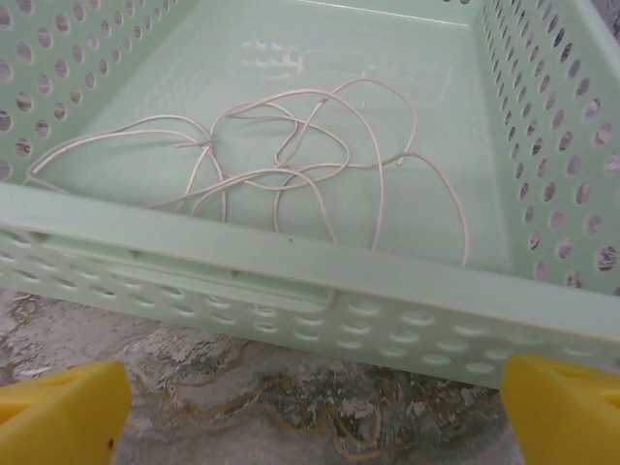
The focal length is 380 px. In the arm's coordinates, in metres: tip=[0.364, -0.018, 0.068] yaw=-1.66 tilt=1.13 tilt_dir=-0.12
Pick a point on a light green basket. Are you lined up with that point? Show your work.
Light green basket: at (290, 261)
Where the gripper would land if it went straight down: (306, 426)
Offset right in the image ~ -0.007 m
Offset up in the image ~ 0.013 m
Image right, in the arm's axes = (cos(yaw), sin(yaw)) = (cos(-1.66), sin(-1.66)) = (-0.089, -0.996)
Image up, in the arm's axes = (-sin(yaw), cos(yaw)) = (0.996, -0.089)
Move = offset right * image right + offset up * image up = -0.007 * (-0.089, -0.996) + 0.013 * (0.996, -0.089) = (0.014, 0.006) m
Goal = tip + move = (0.364, -0.018) + (0.014, 0.006) = (0.378, -0.012) m
Length of the move = sqrt(0.014**2 + 0.006**2) = 0.015 m
Lined up (within 0.02 m)? 0.015 < 0.02, so yes
